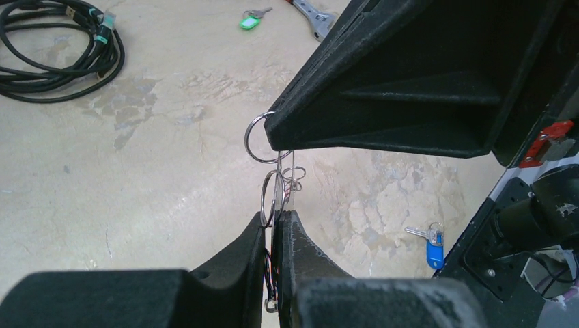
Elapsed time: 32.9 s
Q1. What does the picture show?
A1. Black gripper jaws hold some metal rings above a pale, stained surface with tagged keys, a coiled black cable and part of a metal tool lying on it.

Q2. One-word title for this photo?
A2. Keys

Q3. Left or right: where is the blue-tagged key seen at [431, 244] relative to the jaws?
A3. Right.

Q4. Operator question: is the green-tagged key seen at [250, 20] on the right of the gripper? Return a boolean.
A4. False

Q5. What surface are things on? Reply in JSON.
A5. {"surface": "pale, stained, smooth surface"}

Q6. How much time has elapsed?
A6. 32.9 s

